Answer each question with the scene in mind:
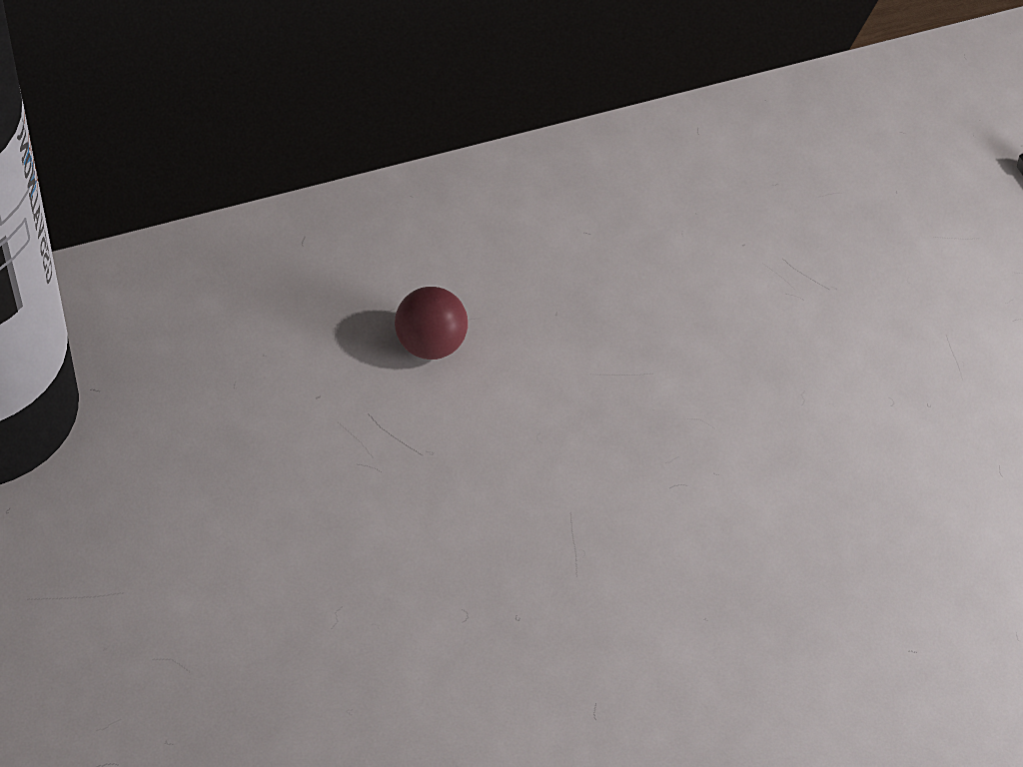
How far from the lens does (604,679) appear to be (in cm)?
39.5

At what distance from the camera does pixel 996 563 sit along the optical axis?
469mm

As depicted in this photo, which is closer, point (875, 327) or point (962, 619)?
point (962, 619)

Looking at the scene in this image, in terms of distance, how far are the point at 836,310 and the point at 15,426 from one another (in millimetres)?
393

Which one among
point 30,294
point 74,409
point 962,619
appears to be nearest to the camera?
point 30,294

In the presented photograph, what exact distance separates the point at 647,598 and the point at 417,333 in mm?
147

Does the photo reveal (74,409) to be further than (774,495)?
No

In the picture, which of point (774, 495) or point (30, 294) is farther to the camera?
point (774, 495)

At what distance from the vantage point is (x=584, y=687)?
39.1 cm

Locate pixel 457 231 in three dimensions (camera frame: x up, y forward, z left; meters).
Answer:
(0.076, 0.512, 0.027)

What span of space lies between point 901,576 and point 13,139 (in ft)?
1.260

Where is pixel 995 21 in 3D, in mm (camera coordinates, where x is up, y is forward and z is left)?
(266, 756, -355)

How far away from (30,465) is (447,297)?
0.177 m

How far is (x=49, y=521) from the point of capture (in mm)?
381

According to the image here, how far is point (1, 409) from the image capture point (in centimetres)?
35.2

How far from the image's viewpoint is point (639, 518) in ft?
1.443

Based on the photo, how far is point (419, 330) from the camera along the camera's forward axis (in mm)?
439

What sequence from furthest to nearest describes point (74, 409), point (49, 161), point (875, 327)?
1. point (49, 161)
2. point (875, 327)
3. point (74, 409)

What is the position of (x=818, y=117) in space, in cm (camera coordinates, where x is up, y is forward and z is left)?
(16.5, 63.7, -19.0)

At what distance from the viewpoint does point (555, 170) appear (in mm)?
554

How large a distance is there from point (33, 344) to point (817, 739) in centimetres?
32.2

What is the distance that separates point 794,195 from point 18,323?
42.0 cm

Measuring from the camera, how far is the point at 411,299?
0.444 m
